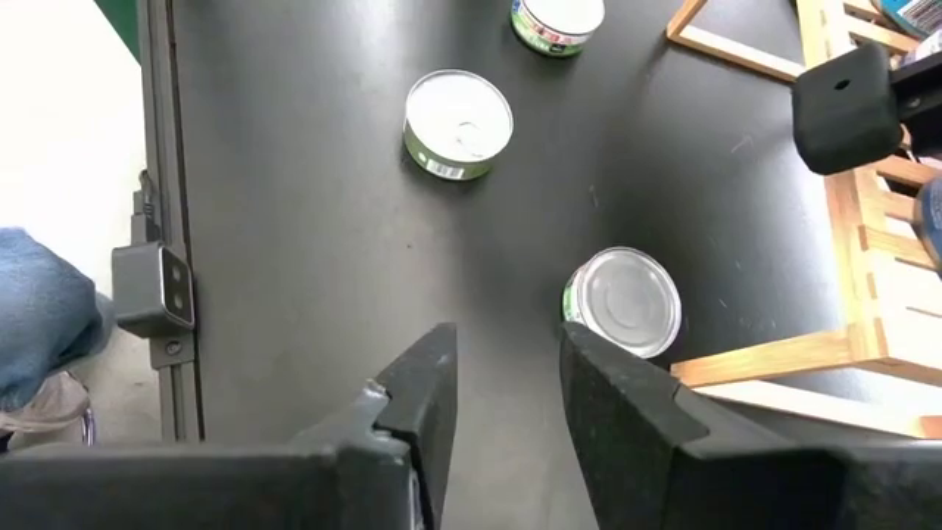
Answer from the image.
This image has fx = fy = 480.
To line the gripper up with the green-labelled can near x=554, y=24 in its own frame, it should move 2.7 inches right and 4.3 inches up.
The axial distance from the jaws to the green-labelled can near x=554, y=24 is 15.4 inches.
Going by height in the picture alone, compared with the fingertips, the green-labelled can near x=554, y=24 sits higher.
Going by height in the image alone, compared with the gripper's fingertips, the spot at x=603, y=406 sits lower.
